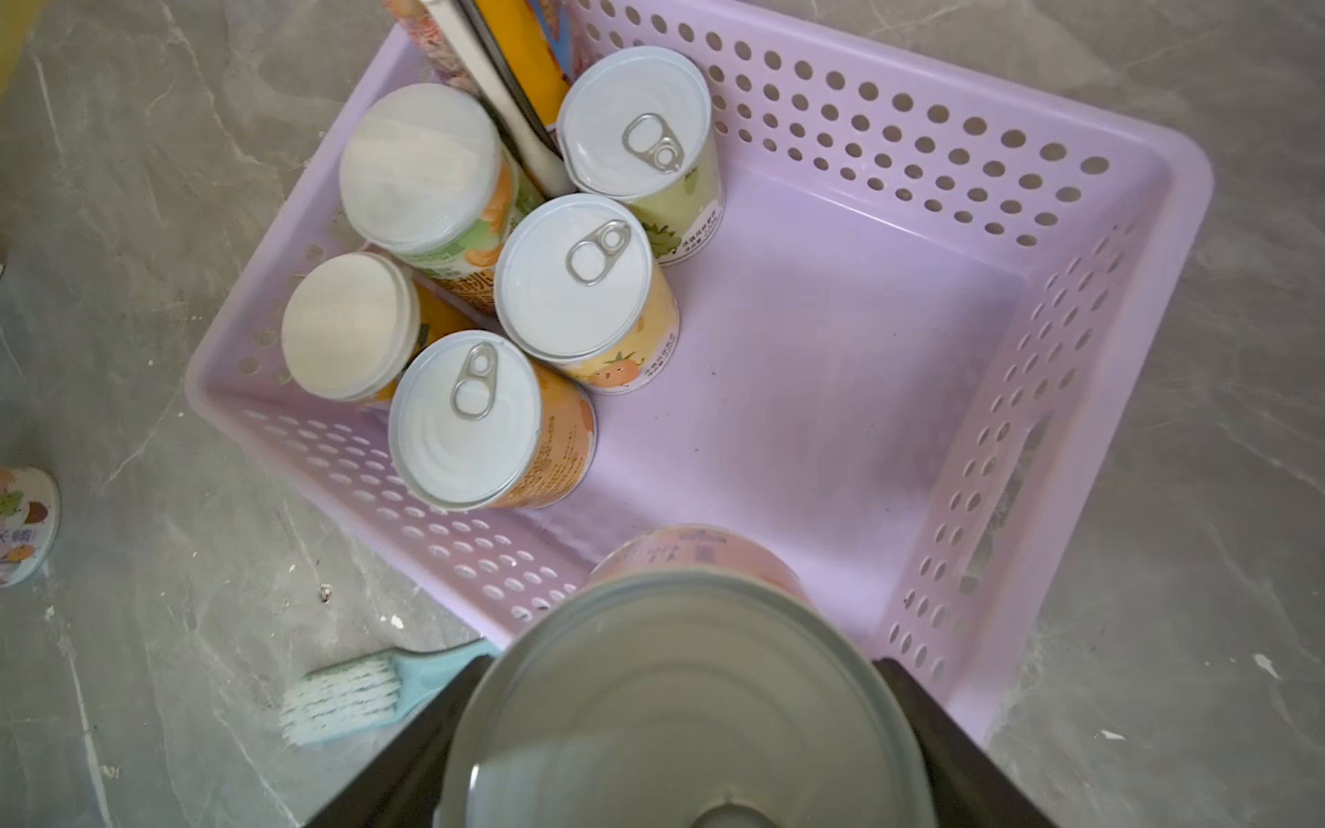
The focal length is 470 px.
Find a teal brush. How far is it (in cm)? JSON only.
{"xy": [361, 694], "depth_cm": 24.8}
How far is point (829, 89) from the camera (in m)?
0.20
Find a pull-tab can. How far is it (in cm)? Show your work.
Pixel: (591, 314)
Opposite edges: (552, 364), (635, 217)
Apparent size = √((635 − 552)² + (364 − 217)²) = 169 px
Real size ≈ 7.2 cm
Distance from the camera = focal length × real size ÷ apparent size = 470 × 7.2 ÷ 169 = 20.0 cm
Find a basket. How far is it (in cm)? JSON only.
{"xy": [927, 288], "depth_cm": 24.1}
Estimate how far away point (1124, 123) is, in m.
0.16
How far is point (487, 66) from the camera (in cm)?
19.7
